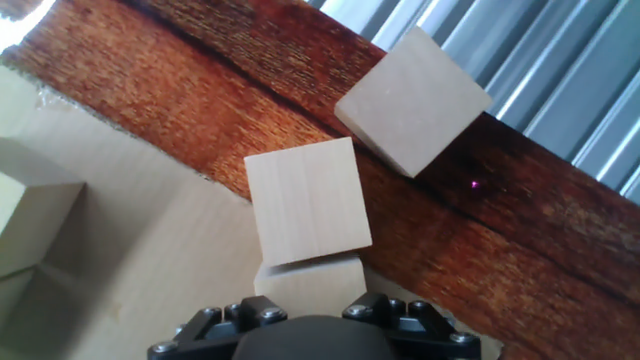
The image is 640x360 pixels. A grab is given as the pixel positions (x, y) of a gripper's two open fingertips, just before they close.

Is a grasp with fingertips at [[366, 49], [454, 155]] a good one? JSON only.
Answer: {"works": true}

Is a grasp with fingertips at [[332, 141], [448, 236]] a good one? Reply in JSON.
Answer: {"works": false, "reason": "slips"}

